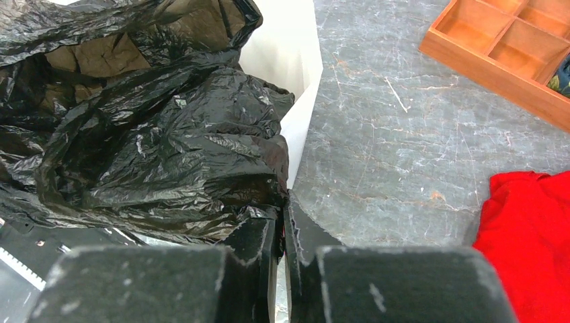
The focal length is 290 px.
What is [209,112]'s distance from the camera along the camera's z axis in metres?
0.130

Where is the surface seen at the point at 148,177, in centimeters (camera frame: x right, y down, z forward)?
(-5.6, 0.6, 12.1)

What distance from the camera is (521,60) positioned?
450 millimetres

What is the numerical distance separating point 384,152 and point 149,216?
1.236ft

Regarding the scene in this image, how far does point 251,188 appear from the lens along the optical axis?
114 millimetres

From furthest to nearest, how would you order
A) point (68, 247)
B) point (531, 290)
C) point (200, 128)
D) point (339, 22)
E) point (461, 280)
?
point (339, 22), point (68, 247), point (531, 290), point (200, 128), point (461, 280)

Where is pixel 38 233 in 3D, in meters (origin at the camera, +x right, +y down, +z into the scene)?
(-0.379, 0.110, 0.446)

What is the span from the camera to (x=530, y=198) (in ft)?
1.193

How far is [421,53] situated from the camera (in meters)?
0.475

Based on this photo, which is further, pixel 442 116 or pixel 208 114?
pixel 442 116

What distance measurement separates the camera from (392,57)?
478 millimetres

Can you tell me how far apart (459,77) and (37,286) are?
0.716m

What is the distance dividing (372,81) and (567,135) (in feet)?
0.935

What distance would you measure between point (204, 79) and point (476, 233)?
410mm

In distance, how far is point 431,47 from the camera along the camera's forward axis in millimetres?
456

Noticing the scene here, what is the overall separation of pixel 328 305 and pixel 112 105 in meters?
0.144

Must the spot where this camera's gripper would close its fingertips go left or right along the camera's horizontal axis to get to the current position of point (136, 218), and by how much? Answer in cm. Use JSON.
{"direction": "left", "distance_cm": 6.1}

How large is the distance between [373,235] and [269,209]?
32.8cm

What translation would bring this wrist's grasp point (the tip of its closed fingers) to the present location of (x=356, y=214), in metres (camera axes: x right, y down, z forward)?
(0.105, 0.057, 0.263)

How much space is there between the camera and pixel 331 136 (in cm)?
45.0

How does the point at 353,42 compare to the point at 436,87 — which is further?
the point at 353,42

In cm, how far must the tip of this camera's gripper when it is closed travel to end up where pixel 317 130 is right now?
31.7

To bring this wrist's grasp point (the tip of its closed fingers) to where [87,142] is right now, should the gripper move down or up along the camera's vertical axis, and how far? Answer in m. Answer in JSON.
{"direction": "up", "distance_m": 0.026}

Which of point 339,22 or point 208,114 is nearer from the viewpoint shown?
point 208,114

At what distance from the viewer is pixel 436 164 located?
421mm

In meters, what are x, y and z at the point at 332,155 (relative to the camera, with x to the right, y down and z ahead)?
(0.074, -0.011, 0.441)

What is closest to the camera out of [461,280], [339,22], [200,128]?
[461,280]
